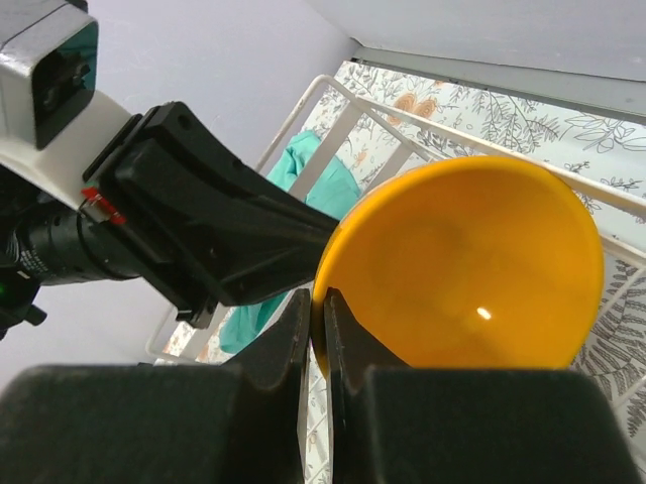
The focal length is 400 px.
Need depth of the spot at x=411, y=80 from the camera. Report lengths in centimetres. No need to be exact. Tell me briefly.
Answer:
43 centimeters.
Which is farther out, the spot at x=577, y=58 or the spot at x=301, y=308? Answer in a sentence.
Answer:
It would be the spot at x=577, y=58.
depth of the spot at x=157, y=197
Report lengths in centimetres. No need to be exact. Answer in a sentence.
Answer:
The spot at x=157, y=197 sits about 16 centimeters away.
